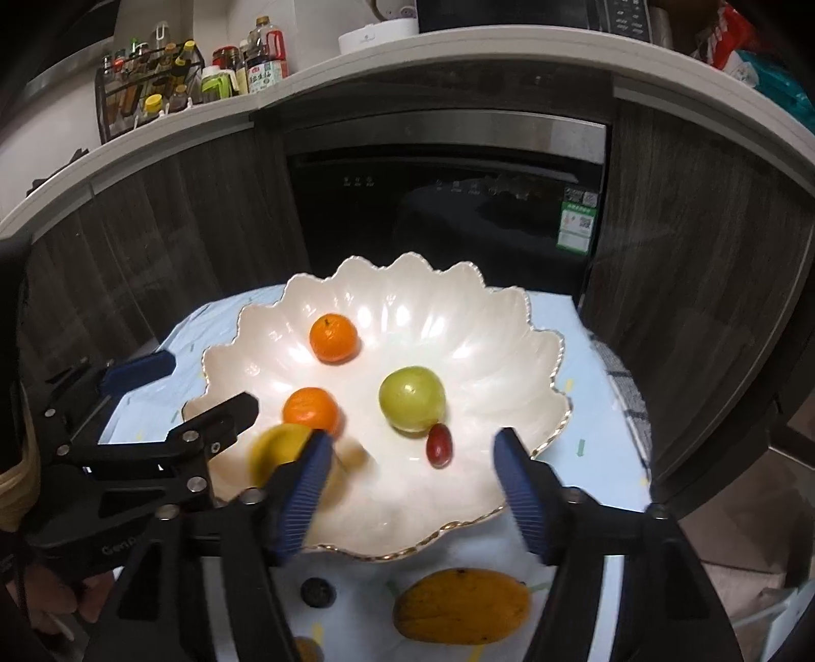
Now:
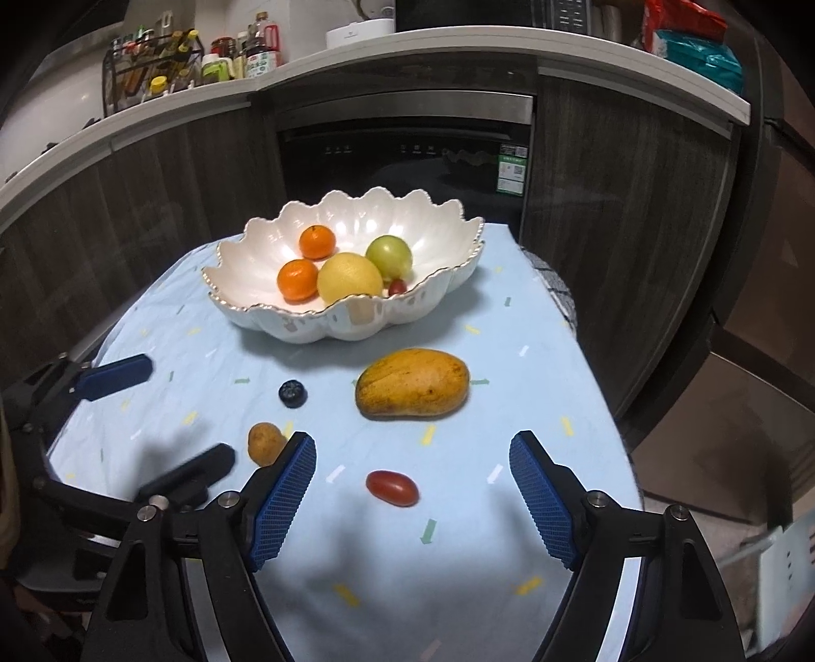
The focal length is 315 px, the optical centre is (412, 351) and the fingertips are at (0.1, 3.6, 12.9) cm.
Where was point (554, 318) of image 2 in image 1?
[632, 463]
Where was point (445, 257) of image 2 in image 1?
[503, 379]
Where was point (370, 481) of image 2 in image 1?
out of view
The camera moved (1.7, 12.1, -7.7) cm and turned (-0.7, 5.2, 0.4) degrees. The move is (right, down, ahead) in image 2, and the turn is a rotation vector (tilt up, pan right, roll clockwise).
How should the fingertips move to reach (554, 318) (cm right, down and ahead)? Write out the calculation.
Same point in image 1: (632, 463)
Lens distortion: too large to triangulate
Estimated depth ≈ 27.5 cm
Right of the camera ≈ 13.5 cm
Down from the camera ≈ -3.1 cm
From the fingertips = (right, down, depth) − fingertips = (13.5, -3.1, 27.5) − (0.1, 3.6, 12.9) = (13.4, -6.7, 14.6) cm
Between the fingers? no
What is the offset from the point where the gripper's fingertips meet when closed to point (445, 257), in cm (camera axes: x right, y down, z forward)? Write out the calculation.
Same point in image 1: (503, 379)
Lens distortion: small
Corrected for the turn = (503, 379) rotated by (0.7, -5.2, -0.4) degrees = (473, 374)
Disparity in y = 374 − 257 = 117 px
Pixels from centre = 374 − 351 = 23 px
Depth = (focal length × move down − pixels from centre × move ahead) / disparity = (315 × 12.1 − 23 × (-7.7)) / 117 = (3811.5 − (-177.1)) / 117 = 3988.6 / 117 = 34.1 cm
Right of the camera ≈ 3.7 cm
Down from the camera ≈ -10.5 cm
From the fingertips = (right, down, depth) − fingertips = (3.7, -10.5, 34.1) − (0.1, 3.6, 12.9) = (3.6, -14.1, 21.2) cm
Between the fingers? no
